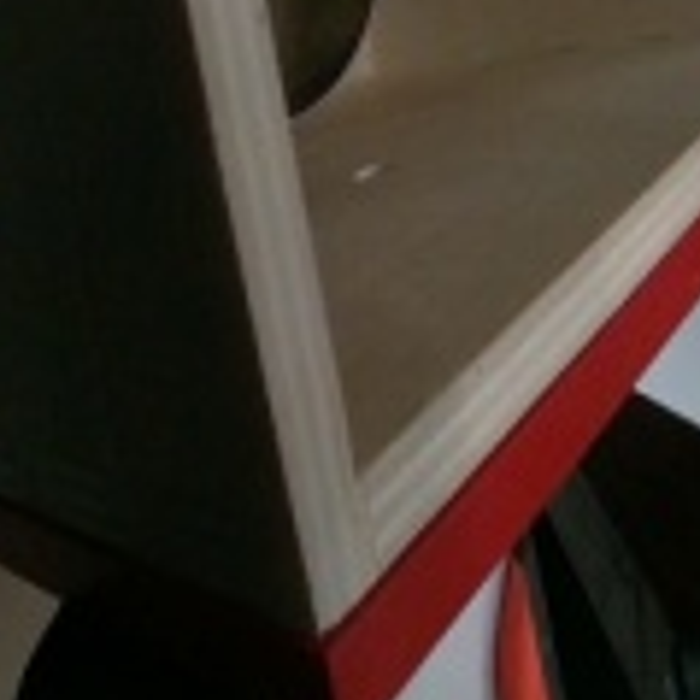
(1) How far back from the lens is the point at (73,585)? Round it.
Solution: 8 cm
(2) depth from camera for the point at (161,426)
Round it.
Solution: 7 cm
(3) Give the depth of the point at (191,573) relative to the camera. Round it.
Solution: 7 cm
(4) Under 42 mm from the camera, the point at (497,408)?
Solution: no
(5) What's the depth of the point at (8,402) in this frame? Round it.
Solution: 8 cm
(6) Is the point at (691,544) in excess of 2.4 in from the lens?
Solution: yes
